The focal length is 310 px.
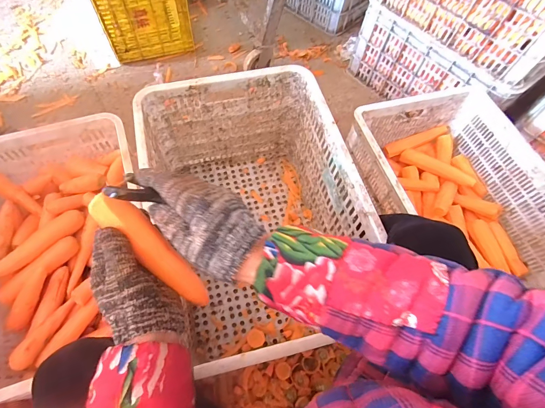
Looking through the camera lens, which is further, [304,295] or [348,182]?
[348,182]

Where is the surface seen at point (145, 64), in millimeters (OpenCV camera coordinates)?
(-496, -541, 1186)

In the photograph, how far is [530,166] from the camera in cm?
76.3

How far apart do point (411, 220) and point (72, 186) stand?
0.731 metres

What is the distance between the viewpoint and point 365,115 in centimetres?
81.3

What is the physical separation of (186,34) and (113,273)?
45.75 inches

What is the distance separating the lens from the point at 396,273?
0.832ft

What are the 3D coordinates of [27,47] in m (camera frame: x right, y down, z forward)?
(-0.978, -0.622, 1.184)

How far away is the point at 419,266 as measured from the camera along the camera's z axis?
257 mm

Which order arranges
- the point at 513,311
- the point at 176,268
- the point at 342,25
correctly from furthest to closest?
the point at 342,25 → the point at 176,268 → the point at 513,311

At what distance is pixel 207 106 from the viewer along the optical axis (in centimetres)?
78.6

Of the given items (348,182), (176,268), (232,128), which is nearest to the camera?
(176,268)

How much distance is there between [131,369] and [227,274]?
10.5 cm

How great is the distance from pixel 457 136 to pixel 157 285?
3.071 ft

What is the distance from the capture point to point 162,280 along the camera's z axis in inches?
12.49

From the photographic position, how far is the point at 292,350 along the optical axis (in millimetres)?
480

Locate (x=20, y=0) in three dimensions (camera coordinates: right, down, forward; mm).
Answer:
(-1110, -898, 1308)

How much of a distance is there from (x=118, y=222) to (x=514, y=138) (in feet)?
2.887

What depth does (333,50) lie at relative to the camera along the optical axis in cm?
128.6

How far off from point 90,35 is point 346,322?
58.57 inches

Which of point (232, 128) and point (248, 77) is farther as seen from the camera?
point (232, 128)

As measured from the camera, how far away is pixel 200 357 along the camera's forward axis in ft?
2.429

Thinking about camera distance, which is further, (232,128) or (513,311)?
(232,128)
